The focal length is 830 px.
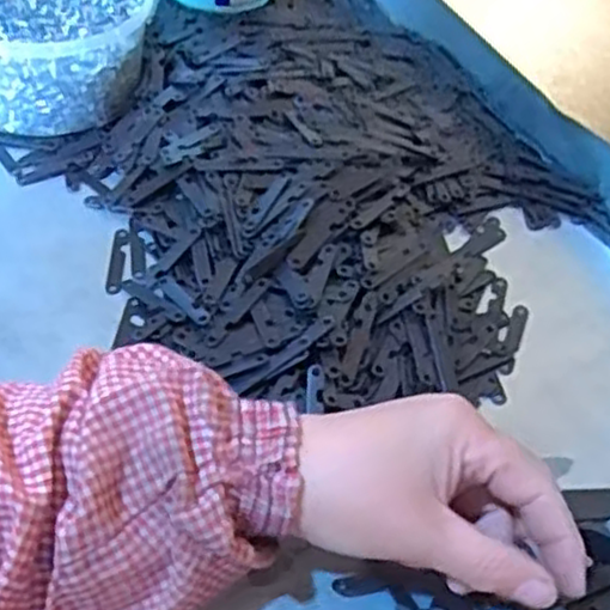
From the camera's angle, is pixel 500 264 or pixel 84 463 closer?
pixel 84 463

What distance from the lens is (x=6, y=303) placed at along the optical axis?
44.3 cm

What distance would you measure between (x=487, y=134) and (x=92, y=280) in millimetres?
289

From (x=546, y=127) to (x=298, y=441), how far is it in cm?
37.0

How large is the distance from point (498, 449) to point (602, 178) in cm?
31.0

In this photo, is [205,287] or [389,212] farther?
[389,212]

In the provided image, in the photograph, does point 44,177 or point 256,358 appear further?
point 44,177

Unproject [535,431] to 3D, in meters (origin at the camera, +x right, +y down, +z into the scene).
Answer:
(0.117, 0.068, 0.457)

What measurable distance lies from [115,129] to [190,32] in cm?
13.0

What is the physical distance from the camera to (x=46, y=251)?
474 millimetres

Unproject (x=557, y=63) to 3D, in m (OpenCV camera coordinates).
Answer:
(0.406, -0.392, 1.550)

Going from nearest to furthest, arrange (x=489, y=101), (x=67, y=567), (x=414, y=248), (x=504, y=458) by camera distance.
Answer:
(x=67, y=567) < (x=504, y=458) < (x=414, y=248) < (x=489, y=101)

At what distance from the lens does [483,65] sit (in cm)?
65.5

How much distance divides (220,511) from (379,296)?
0.630 feet

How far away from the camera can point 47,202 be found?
50.5 centimetres

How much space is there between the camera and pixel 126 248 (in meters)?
0.487

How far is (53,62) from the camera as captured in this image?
1.669ft

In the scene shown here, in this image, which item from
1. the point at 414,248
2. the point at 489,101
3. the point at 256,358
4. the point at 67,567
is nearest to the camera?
the point at 67,567

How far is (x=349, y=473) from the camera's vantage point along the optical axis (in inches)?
12.51

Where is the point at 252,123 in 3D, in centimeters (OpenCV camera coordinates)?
(-3.6, -11.5, 55.5)

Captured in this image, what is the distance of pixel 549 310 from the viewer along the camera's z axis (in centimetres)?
51.4

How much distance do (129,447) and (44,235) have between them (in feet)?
0.700

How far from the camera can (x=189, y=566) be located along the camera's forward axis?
0.306m
